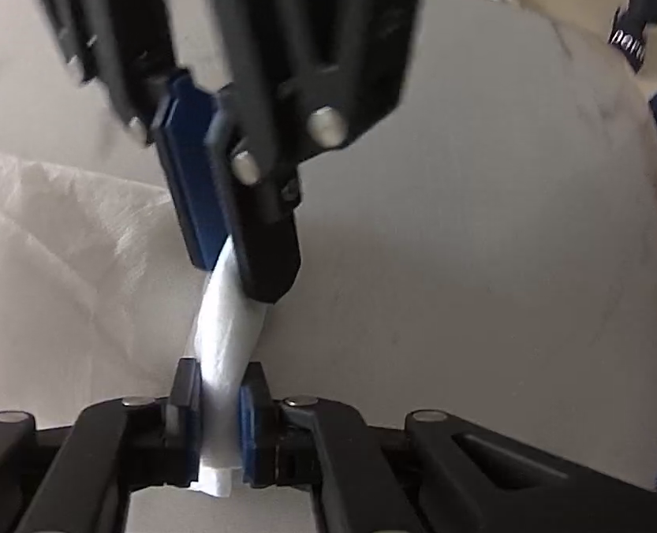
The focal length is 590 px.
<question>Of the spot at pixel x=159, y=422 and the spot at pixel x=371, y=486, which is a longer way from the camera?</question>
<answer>The spot at pixel x=159, y=422.</answer>
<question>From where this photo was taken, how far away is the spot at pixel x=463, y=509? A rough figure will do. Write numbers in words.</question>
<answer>Seven centimetres.</answer>
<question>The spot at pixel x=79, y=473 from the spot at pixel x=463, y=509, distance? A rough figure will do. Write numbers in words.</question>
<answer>Five centimetres.</answer>
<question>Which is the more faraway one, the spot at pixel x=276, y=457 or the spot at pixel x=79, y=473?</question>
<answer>The spot at pixel x=276, y=457.</answer>
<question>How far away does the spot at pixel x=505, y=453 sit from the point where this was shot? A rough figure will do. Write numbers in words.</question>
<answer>Nine centimetres.</answer>
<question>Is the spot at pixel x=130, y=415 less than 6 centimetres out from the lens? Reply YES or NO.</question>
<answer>NO.</answer>
